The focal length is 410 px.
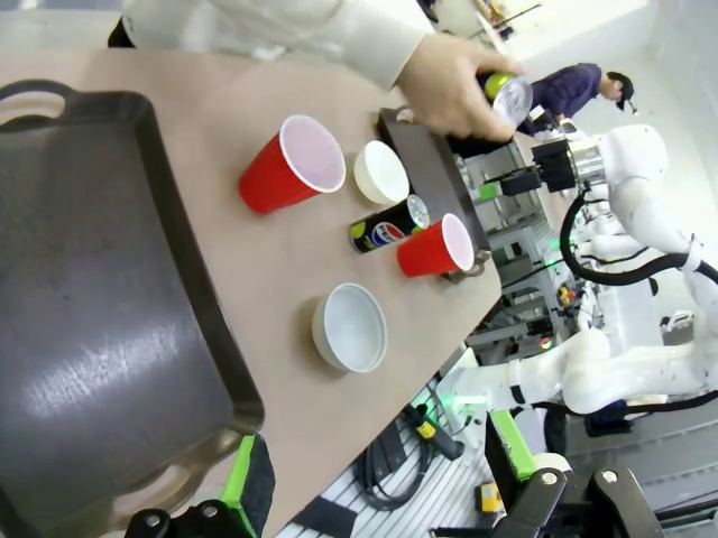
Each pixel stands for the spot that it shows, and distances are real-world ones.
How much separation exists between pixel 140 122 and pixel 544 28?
3.627 metres

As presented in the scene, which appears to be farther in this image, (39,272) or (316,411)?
(316,411)

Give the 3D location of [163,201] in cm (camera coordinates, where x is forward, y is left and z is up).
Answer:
(38.2, 19.1, 7.8)

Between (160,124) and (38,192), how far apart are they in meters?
0.175

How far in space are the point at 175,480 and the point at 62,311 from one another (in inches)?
7.41

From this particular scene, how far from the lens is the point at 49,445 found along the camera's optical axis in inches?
9.61

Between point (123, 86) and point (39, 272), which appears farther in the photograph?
point (123, 86)

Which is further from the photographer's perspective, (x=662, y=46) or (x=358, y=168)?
(x=662, y=46)

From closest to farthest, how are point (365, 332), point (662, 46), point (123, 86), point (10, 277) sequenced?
point (10, 277)
point (123, 86)
point (365, 332)
point (662, 46)

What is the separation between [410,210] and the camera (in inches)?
21.14

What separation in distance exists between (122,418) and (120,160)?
0.829 ft

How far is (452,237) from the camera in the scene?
657 millimetres

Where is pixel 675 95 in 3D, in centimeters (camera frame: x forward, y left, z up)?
(265.4, -306.8, 171.4)

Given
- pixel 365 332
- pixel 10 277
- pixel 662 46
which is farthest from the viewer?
pixel 662 46

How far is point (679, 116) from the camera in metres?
2.675

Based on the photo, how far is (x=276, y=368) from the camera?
1.514 ft

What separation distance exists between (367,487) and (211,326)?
0.612 m

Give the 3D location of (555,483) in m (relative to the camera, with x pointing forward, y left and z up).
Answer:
(0.081, -0.050, -0.050)

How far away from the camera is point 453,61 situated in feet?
1.015

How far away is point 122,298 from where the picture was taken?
338 mm

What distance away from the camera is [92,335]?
30.4 centimetres

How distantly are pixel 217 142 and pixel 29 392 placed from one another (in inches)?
14.44

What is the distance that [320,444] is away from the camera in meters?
0.478
